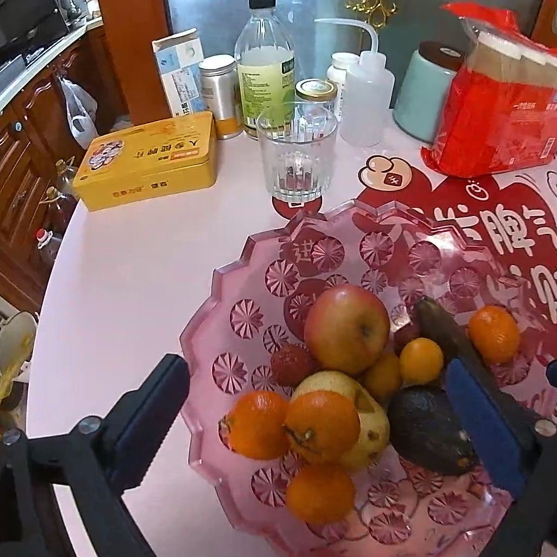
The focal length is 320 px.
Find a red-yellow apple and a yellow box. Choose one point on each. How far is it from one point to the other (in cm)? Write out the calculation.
Red-yellow apple: pixel (346, 326), depth ≈ 21.1 cm
Yellow box: pixel (166, 156), depth ≈ 32.1 cm
Difference in the image plane ≈ 25.0 cm
Depth difference = 32.1 − 21.1 = 11.0 cm
Straight-line distance = √(difference in the image plane² + depth difference²) = √(25.0² + 11.0²) = 27.3 cm
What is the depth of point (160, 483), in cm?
19.6
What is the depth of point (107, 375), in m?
0.24
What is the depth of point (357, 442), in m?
0.17
